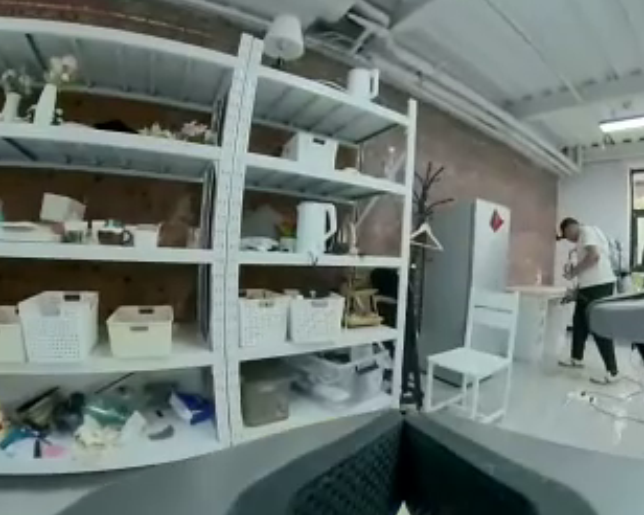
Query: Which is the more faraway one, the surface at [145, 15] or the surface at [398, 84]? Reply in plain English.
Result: The farther one is the surface at [398, 84].
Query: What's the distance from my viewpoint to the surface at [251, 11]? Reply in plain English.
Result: Looks like 1.79 meters.
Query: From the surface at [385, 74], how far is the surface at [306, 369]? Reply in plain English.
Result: They're about 2.22 meters apart.
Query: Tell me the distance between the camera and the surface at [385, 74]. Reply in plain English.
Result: 2.28 meters, roughly.
